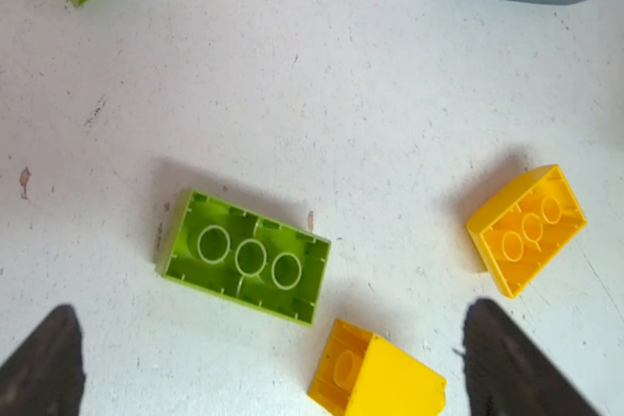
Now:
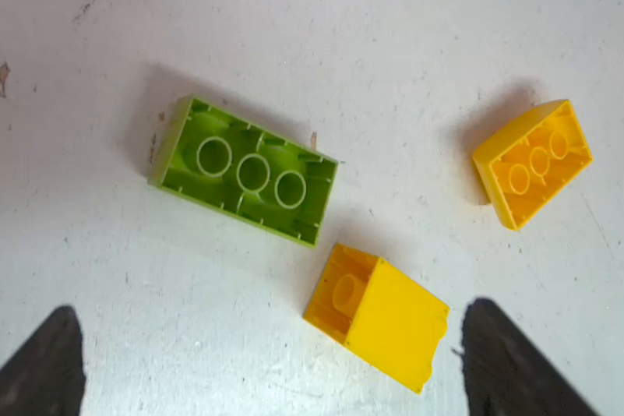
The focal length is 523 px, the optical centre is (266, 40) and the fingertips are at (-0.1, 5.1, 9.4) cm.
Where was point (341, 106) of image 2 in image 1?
[335, 184]
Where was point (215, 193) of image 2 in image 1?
[216, 279]
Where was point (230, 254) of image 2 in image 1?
[234, 335]
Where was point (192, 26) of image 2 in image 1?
[193, 119]
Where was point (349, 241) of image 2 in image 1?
[348, 316]
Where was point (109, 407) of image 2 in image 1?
out of view
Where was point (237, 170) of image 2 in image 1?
[236, 255]
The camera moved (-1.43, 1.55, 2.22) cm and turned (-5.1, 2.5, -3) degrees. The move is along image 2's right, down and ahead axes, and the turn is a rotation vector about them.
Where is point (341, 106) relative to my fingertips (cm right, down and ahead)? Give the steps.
In image 1: (335, 184)
Lens distortion: small
Without the rotation = (335, 184) rotated by (5.1, -2.5, 3) degrees = (305, 137)
Parallax in x = 305 - 341 = -36 px
Pixels from centre = 305 - 266 = 39 px
Depth = (focal length * move right - pixels from centre * move ahead) / parallax = (523 * (-1.43) - 39 * 2.22) / (-36) = (-747.89 - 86.58) / (-36) = -834.47 / (-36) = 23.2 cm
Right of the camera: about 3.3 cm
Down from the camera: about 2.7 cm
From the fingertips = (right, down, depth) - fingertips = (3.3, 2.7, 23.2) - (-0.1, 5.1, 9.4) = (3.4, -2.4, 13.8) cm
Is that point where the fingertips would close? no
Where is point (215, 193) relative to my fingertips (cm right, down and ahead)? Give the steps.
In image 1: (216, 279)
Lens distortion: small
Without the rotation = (216, 279) rotated by (5.1, -2.5, 3) degrees = (184, 223)
Parallax in x = 184 - 215 = -31 px
Pixels from centre = 184 - 266 = -82 px
Depth = (focal length * move right - pixels from centre * move ahead) / parallax = (523 * (-1.43) - (-82) * 2.22) / (-31) = (-747.89 - (-182.04)) / (-31) = -565.85 / (-31) = 18.3 cm
Right of the camera: about -1.8 cm
Down from the camera: about 5.0 cm
From the fingertips = (right, down, depth) - fingertips = (-1.8, 5.0, 18.3) - (-0.1, 5.1, 9.4) = (-1.7, -0.1, 8.9) cm
Is that point where the fingertips would close? no
